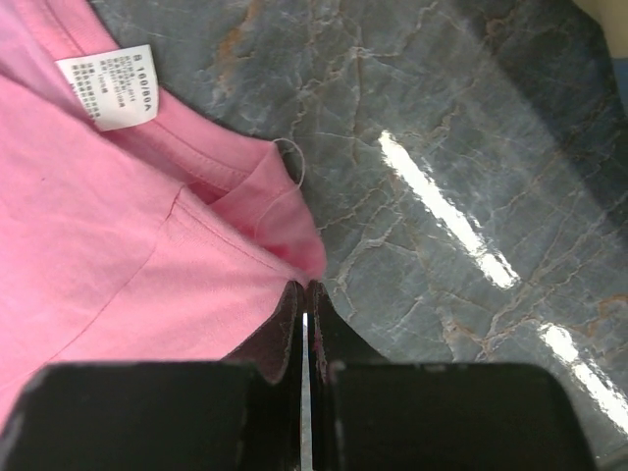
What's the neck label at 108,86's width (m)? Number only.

0.035

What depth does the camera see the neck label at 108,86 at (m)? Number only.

0.163

